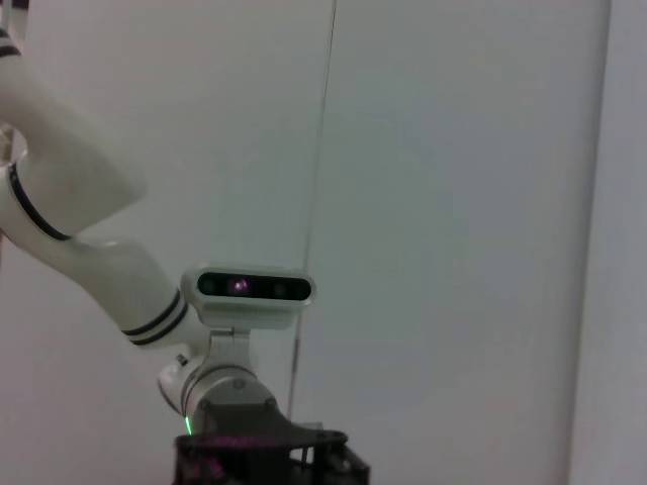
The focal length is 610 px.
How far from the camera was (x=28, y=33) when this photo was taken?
2.475 ft

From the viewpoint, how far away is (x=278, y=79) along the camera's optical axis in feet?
2.52

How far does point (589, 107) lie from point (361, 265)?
353 millimetres

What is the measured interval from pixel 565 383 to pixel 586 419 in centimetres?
5.1

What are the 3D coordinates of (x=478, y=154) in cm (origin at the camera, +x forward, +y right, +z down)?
(78.2, 18.8, -11.6)

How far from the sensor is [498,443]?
79.8 cm

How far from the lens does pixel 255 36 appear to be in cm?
76.5

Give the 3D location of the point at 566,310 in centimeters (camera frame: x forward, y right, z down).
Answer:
(79.5, 30.4, 8.5)

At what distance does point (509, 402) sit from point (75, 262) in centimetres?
58.4

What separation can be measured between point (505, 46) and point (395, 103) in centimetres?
15.6

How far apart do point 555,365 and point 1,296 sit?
70.8cm

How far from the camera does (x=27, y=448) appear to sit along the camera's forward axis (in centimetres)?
78.0

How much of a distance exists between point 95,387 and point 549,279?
1.946ft

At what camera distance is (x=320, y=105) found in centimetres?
77.1

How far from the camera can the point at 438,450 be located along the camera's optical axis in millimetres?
795

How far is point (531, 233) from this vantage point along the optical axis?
789 mm

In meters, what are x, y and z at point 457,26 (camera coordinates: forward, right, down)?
(0.776, 0.159, -0.275)

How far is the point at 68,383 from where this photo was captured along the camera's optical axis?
777mm
